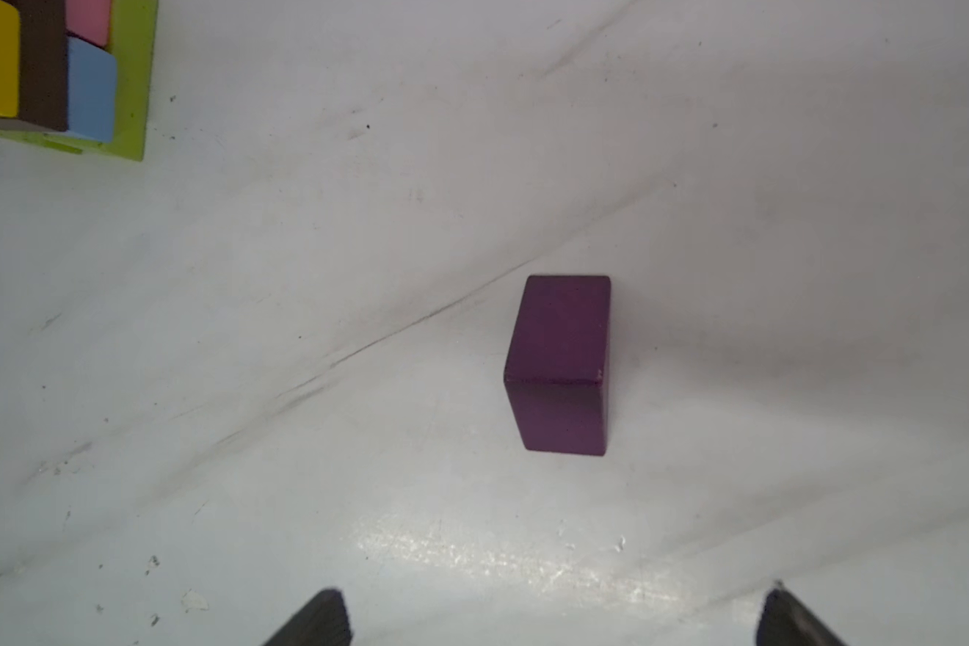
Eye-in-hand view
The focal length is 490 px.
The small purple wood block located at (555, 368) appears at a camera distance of 5.7 inches.
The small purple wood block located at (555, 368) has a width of 1.2 inches.
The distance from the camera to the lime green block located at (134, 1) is 7.2 inches.
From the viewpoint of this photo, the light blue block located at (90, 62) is 6.7 inches away.
